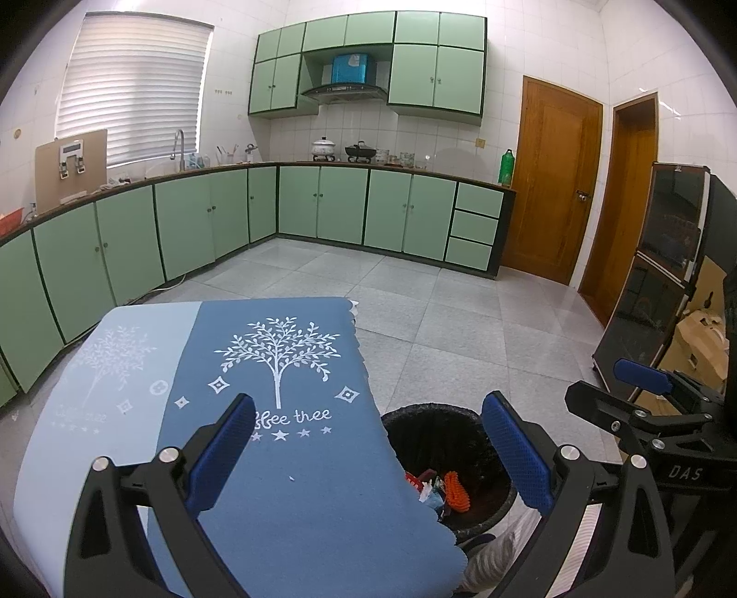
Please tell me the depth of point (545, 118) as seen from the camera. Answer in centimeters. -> About 176.8 cm
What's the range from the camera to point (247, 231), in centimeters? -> About 223.1 cm
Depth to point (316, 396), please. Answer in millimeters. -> About 368 mm
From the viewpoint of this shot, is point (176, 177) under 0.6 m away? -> No
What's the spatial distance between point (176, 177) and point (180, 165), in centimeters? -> About 51.1 cm
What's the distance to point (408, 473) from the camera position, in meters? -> About 0.625 m
